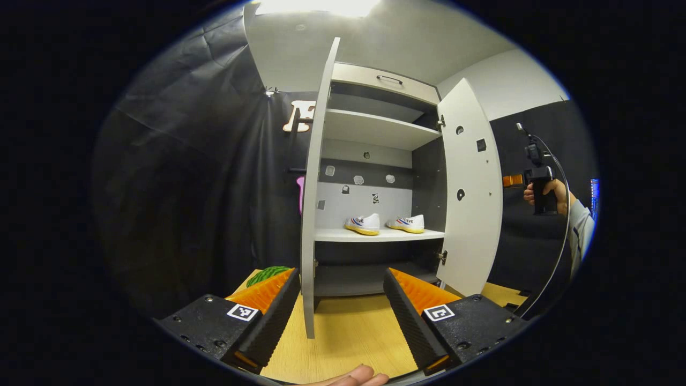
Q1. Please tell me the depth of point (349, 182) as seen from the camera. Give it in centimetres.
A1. It's about 77.6 centimetres away.

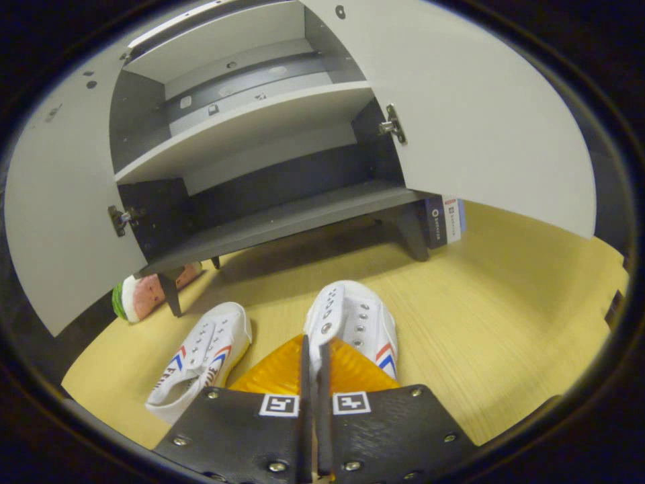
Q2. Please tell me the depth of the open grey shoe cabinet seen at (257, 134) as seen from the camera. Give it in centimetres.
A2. It's about 34.5 centimetres away.

